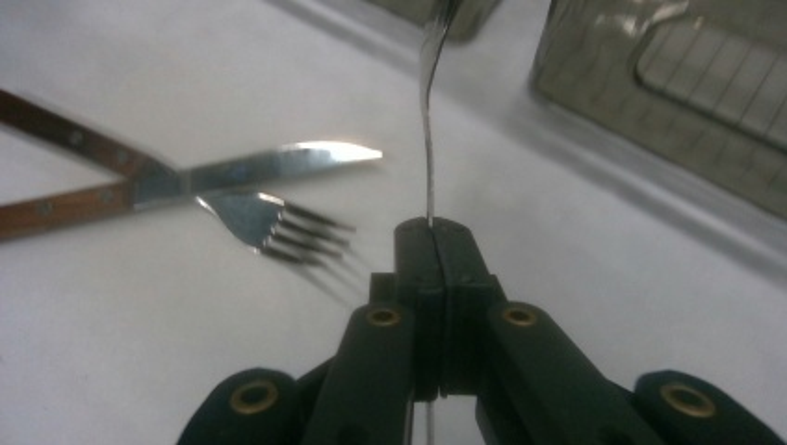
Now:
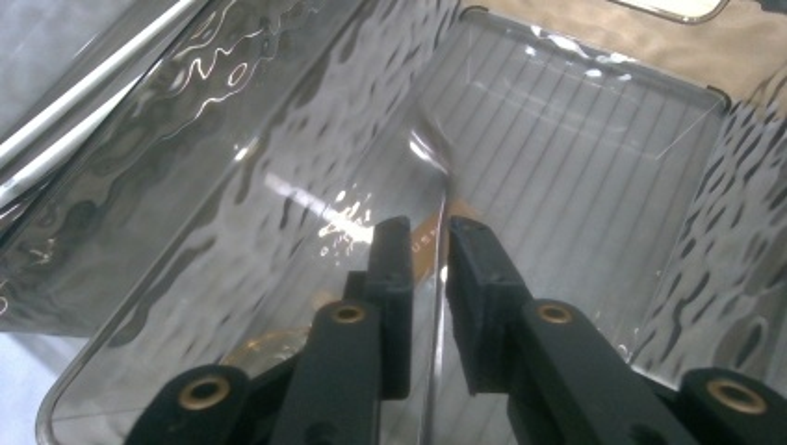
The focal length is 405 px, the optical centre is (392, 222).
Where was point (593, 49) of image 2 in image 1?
out of view
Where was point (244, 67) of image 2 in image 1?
out of view
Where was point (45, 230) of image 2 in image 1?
out of view
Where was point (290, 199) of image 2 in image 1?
out of view
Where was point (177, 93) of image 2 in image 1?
out of view
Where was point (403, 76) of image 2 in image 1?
out of view
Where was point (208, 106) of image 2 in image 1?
out of view
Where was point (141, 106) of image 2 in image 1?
out of view
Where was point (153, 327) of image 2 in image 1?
out of view
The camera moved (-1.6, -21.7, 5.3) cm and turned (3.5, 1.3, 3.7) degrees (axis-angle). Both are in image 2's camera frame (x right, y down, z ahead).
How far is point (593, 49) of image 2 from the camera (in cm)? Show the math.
Same point in image 1: out of view, so can't triangulate
Depth ~ 21.7 cm
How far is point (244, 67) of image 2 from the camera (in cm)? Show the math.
Same point in image 1: out of view, so can't triangulate
Depth ~ 18.0 cm
